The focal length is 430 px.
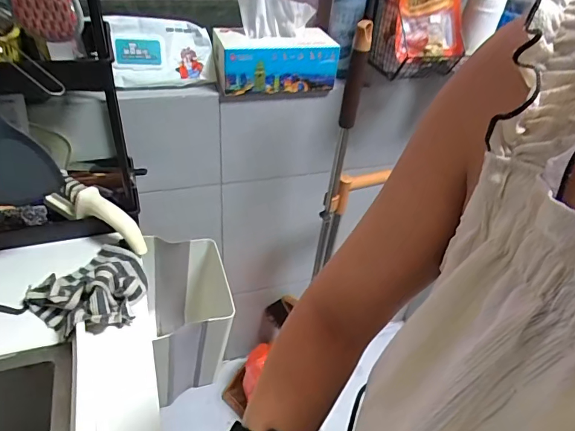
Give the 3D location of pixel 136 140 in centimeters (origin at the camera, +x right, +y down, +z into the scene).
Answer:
(-30.0, -15.0, 86.5)

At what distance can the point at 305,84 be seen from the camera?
2.874 feet

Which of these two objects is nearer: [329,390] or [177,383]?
[329,390]

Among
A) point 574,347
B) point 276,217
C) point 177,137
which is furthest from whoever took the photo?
point 276,217

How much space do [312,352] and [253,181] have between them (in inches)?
26.53

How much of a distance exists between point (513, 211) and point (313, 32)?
78.2 cm

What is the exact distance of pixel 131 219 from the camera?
0.709 metres

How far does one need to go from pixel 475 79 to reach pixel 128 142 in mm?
726

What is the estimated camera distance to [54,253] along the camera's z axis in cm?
72.2

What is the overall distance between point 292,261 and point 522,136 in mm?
1025

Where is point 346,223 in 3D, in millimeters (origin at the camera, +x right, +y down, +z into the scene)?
(133, 18, 971)

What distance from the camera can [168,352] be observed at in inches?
28.47

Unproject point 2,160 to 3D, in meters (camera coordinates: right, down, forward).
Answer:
(-0.375, -0.073, 0.572)

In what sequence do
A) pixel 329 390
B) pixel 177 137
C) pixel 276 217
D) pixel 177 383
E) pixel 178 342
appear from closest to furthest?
1. pixel 329 390
2. pixel 178 342
3. pixel 177 383
4. pixel 177 137
5. pixel 276 217

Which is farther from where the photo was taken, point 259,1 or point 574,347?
point 259,1

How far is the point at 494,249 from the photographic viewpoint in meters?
0.222

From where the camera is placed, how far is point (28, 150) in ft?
1.914

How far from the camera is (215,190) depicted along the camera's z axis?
0.994 meters

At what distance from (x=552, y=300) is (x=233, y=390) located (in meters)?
1.278

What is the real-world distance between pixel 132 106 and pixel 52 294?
381 mm

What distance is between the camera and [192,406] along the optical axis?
50.37 inches

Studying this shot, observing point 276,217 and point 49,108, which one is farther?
point 276,217

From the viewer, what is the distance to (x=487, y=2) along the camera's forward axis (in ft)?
2.611
